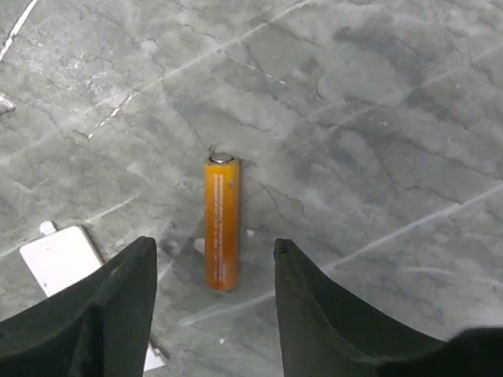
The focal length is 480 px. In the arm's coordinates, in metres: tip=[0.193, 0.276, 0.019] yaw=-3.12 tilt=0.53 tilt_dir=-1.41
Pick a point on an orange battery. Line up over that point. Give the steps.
Orange battery: at (220, 169)
Where the gripper would land: (213, 240)
Offset right in the picture: about 0.003 m
Offset up in the picture: about 0.024 m
Picture right, in the arm's axes = (cos(yaw), sin(yaw)) = (cos(-3.12), sin(-3.12)) = (-1.000, -0.022)
Picture up, in the arm's axes = (-sin(yaw), cos(yaw)) = (0.022, -1.000)
Move = offset right * picture right + offset up * picture up = 0.003 * (-1.000, -0.022) + 0.024 * (0.022, -1.000) = (-0.002, -0.024) m
Goal = tip + move = (0.193, 0.276) + (-0.002, -0.024) = (0.191, 0.252) m
Distance to move = sqrt((-0.002)^2 + (-0.024)^2) = 0.024 m
Lined up before the move (within 0.02 m)? 0.024 >= 0.02, so no
